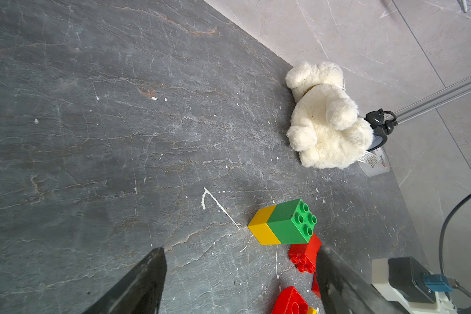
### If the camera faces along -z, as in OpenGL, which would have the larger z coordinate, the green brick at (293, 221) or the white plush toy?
the green brick

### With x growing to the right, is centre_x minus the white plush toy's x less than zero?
yes

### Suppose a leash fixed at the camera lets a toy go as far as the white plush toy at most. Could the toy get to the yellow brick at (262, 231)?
yes

